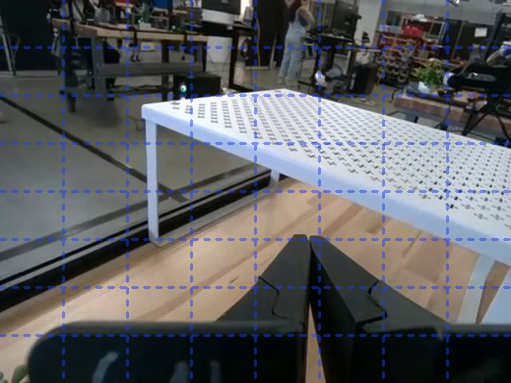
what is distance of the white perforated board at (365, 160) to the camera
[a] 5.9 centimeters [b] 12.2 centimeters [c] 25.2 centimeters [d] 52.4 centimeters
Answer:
c
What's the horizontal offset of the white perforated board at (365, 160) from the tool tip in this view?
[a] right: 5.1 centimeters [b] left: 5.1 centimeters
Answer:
a
